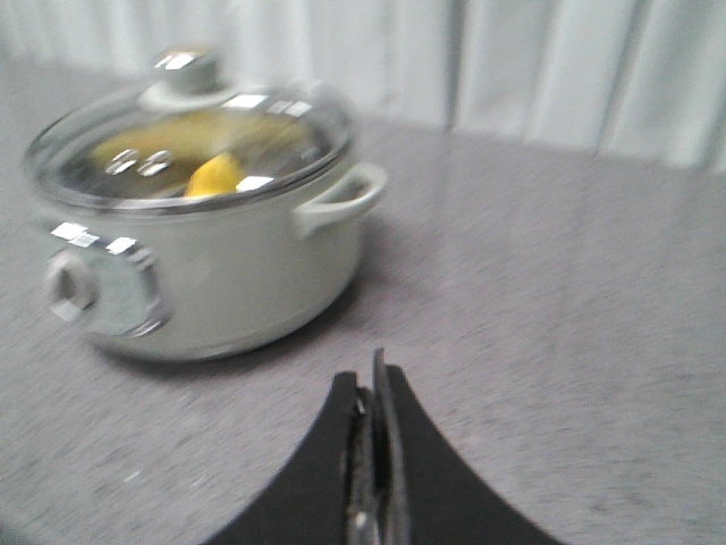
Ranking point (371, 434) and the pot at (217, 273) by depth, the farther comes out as the pot at (217, 273).
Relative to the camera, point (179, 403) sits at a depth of 39.0 cm.
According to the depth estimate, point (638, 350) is 41.9 cm from the camera.
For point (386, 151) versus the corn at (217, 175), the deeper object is point (386, 151).
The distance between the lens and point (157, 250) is 34.4 cm.
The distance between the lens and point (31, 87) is 94.8 cm.
